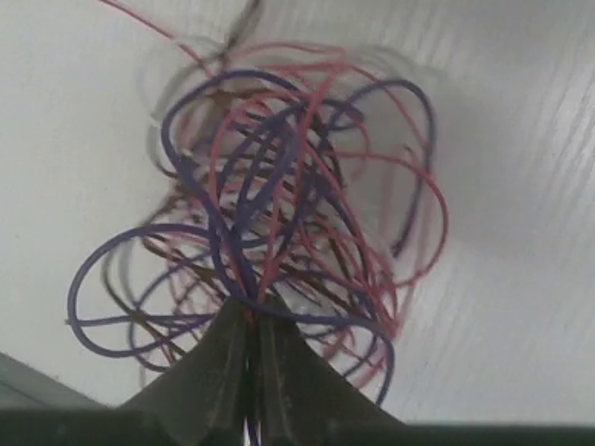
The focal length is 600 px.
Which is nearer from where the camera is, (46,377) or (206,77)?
(206,77)

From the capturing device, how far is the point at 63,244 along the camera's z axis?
10.33 inches

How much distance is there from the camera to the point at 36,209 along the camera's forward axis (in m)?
0.262

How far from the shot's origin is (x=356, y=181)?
0.219 m

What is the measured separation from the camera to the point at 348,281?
0.727ft

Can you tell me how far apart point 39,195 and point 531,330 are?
8.22 inches

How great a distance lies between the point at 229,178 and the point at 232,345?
125 mm

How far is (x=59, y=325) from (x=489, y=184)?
0.655 feet

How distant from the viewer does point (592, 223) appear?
203 mm

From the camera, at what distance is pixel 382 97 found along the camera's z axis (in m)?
0.210

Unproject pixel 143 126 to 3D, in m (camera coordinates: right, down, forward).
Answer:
(-0.062, -0.039, 0.238)

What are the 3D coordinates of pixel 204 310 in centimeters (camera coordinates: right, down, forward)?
(-3.8, 3.6, 24.6)

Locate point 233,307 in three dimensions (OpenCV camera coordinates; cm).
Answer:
(-1.4, 1.9, 13.3)

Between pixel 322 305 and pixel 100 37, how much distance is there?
5.37 inches

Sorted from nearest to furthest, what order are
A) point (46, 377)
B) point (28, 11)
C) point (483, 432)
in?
point (483, 432) → point (28, 11) → point (46, 377)

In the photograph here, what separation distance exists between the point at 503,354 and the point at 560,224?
52 mm

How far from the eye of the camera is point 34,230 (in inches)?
10.46

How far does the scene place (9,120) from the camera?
0.836 ft

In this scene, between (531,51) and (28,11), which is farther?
(28,11)

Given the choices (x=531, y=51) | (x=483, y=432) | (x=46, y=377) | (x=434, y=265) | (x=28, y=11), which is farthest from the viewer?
(x=46, y=377)

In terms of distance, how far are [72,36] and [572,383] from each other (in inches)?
9.10

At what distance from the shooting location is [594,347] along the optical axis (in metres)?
0.213
